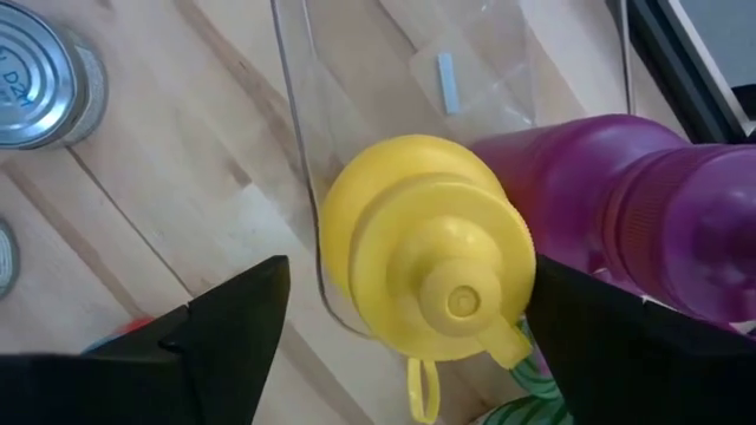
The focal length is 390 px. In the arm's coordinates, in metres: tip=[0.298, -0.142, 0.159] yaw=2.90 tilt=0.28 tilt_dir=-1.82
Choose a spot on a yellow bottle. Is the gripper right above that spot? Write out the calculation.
Yellow bottle: at (429, 262)
Where the gripper would land: (412, 278)
Gap right in the image ≈ 0.002 m
Gap up in the image ≈ 0.009 m
Image right, in the arm's axes = (cos(yaw), sin(yaw)) = (cos(2.90), sin(2.90)) = (-0.971, 0.239)
Image up, in the arm's axes = (-sin(yaw), cos(yaw)) = (-0.239, -0.971)
Move = gap right × image right + gap up × image up = 0.002 × (-0.971, 0.239) + 0.009 × (-0.239, -0.971) = (-0.004, -0.008) m
Target = tip + move = (0.298, -0.142) + (-0.004, -0.008) = (0.294, -0.150) m
Length of the move = √((-0.004)² + (-0.008)²) = 0.009 m
Lined up (within 0.02 m)? 0.009 < 0.02, so yes
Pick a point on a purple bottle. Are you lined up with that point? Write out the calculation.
Purple bottle: at (662, 213)
Where the gripper would land: (412, 278)
Gap right in the image ≈ 0.067 m
Gap up in the image ≈ 0.019 m
Image right, in the arm's axes = (cos(yaw), sin(yaw)) = (cos(2.90), sin(2.90)) = (-0.971, 0.239)
Image up, in the arm's axes = (-sin(yaw), cos(yaw)) = (-0.239, -0.971)
Move = gap right × image right + gap up × image up = 0.067 × (-0.971, 0.239) + 0.019 × (-0.239, -0.971) = (-0.070, -0.002) m
Target = tip + move = (0.298, -0.142) + (-0.070, -0.002) = (0.228, -0.144) m
Length of the move = √((-0.070)² + (-0.002)²) = 0.070 m
Lined up (within 0.02 m)? 0.070 ≥ 0.02, so no
